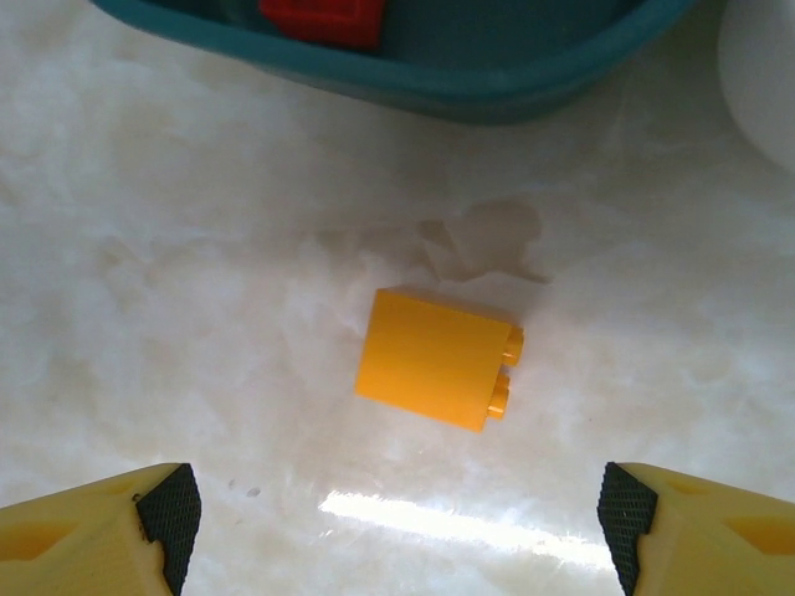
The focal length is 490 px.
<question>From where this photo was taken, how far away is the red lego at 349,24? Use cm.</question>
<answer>About 14.2 cm from the camera.</answer>
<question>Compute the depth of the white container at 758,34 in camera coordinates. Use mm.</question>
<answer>About 103 mm from the camera.</answer>
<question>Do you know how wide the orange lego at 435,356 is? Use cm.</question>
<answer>My estimate is 4.3 cm.</answer>
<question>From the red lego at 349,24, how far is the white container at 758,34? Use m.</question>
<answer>Around 0.102 m.</answer>
